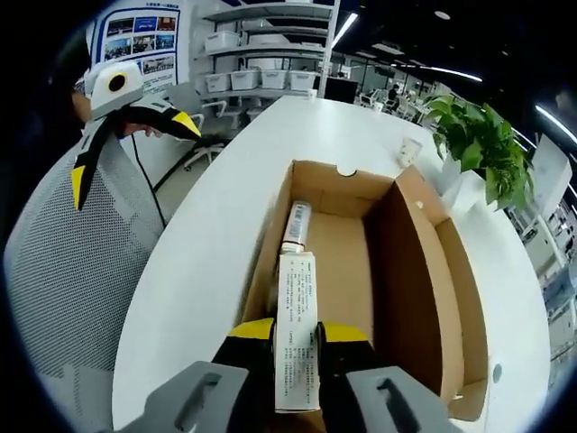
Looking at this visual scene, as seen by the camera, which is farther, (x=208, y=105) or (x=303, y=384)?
(x=208, y=105)

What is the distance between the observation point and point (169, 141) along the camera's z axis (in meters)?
1.45

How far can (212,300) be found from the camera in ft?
0.65

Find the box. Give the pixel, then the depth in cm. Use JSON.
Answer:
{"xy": [410, 271], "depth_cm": 17.6}

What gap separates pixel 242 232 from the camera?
271mm

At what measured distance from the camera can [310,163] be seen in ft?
0.82

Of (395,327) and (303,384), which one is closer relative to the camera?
(303,384)

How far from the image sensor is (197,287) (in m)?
0.21

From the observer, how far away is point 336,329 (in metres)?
0.09

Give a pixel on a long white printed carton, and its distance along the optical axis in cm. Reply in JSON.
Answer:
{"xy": [297, 311], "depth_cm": 11.7}

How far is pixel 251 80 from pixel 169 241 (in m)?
2.12

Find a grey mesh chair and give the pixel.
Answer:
(72,271)

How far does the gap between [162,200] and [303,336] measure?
180.9 centimetres

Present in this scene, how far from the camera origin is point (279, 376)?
0.09 meters

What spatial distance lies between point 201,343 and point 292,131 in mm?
613

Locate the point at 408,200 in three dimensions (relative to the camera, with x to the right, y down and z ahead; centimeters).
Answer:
(15.3, -4.4, 22.9)

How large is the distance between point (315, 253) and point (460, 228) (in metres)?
0.39

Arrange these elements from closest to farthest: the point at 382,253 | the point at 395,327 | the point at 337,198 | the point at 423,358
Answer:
1. the point at 423,358
2. the point at 395,327
3. the point at 382,253
4. the point at 337,198

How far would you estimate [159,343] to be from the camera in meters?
0.15

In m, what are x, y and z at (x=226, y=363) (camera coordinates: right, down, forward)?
(-0.029, 0.054, 0.061)
